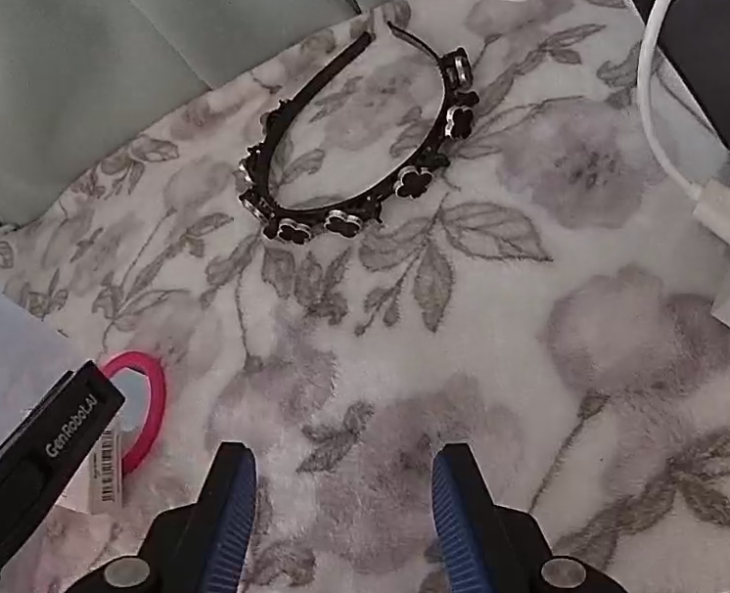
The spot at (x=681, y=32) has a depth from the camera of 12.7 centimetres.
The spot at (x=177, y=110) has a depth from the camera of 39.2 centimetres.
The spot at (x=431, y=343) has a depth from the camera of 21.4 centimetres.
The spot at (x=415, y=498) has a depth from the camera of 18.8 centimetres.
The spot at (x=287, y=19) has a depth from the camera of 33.4 centimetres.
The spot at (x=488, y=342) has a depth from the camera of 20.3 centimetres.
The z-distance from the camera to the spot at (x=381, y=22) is 33.0 centimetres.
